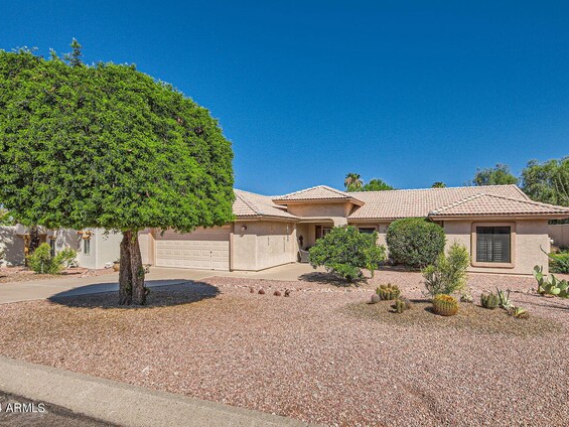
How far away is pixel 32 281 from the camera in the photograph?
13.9 m

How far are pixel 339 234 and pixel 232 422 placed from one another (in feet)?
32.5

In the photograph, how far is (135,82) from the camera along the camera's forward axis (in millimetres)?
7703

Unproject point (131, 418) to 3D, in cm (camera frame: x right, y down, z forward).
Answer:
(-183, 247, 396)

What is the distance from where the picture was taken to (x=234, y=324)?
733 cm

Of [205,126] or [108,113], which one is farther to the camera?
[205,126]

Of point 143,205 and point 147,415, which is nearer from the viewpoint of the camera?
point 147,415

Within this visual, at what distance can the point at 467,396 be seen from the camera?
410 cm

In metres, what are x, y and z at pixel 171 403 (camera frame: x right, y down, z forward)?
(-1.38, 2.33, 4.02)

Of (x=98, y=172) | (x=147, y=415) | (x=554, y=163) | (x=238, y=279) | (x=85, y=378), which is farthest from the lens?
(x=554, y=163)

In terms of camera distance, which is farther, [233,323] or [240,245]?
[240,245]

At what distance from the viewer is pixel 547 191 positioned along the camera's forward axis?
3163 centimetres

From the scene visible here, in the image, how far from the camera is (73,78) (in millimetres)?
7089

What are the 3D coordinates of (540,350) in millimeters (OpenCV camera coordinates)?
(4532, 2437, 5556)

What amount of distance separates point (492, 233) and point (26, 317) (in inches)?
713

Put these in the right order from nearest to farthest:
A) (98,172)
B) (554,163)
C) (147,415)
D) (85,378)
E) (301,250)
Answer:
1. (147,415)
2. (85,378)
3. (98,172)
4. (301,250)
5. (554,163)

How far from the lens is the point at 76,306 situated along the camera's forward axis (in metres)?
9.21

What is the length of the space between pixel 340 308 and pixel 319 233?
14953 mm

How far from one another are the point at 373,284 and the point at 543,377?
8.51 meters

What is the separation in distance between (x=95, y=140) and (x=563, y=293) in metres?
13.9

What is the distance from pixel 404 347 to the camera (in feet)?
19.0

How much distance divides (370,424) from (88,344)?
5.27 meters

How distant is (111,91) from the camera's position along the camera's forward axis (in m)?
7.40
